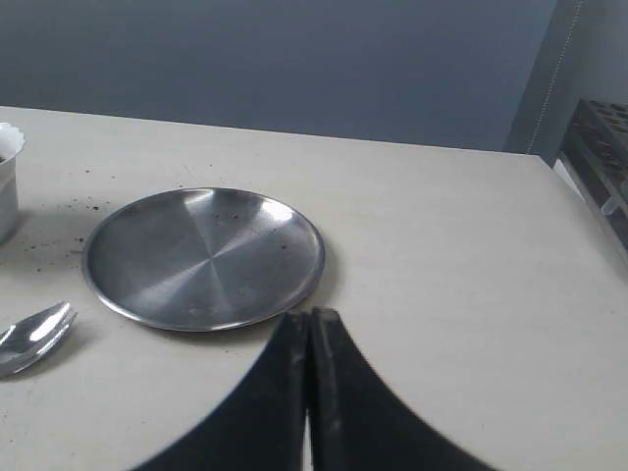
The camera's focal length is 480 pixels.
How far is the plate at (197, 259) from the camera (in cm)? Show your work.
Actual span ≈ 19.6 cm
Opposite edges: (83, 260), (324, 260)
Span in the image = 324 - 83 = 241 px
Depth = focal length * actual span / span in the image = 480 * 19.6 / 241 = 39.0 cm
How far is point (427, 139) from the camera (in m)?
1.01
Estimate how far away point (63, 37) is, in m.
0.90
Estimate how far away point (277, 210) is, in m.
0.49
